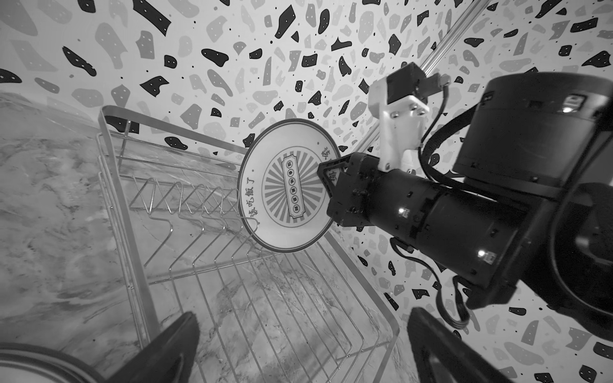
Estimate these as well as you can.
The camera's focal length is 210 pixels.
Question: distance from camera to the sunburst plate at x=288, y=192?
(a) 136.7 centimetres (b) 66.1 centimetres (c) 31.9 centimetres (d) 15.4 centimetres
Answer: c

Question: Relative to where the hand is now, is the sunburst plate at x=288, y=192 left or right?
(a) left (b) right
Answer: a

